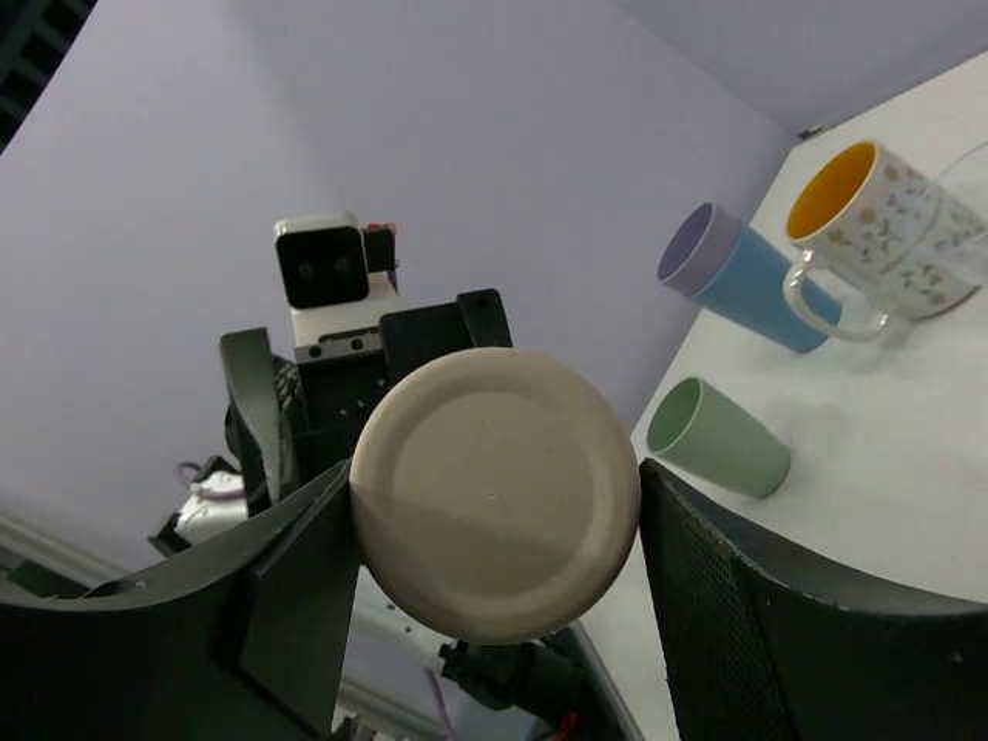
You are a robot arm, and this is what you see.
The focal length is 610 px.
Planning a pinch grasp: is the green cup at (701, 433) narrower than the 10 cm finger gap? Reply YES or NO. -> YES
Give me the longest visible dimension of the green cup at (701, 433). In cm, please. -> 11.9 cm
